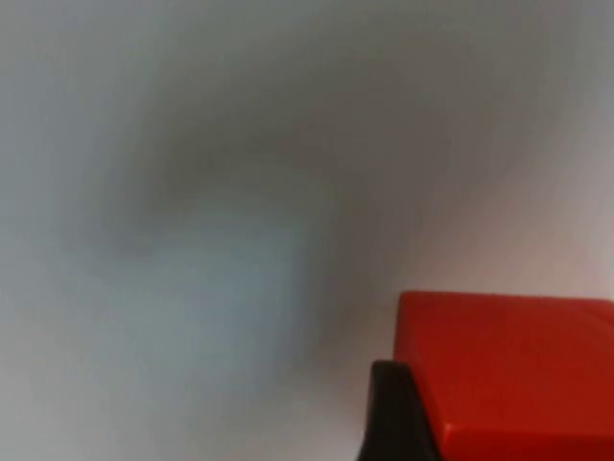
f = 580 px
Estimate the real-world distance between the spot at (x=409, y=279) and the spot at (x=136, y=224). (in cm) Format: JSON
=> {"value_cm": 6.1}
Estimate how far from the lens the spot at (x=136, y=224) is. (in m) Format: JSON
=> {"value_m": 0.128}
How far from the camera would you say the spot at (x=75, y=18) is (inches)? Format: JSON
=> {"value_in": 4.5}
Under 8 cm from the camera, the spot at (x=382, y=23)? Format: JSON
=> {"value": false}
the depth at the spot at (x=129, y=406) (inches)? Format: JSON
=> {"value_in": 5.7}
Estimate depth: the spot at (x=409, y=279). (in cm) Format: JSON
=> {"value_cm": 13.1}
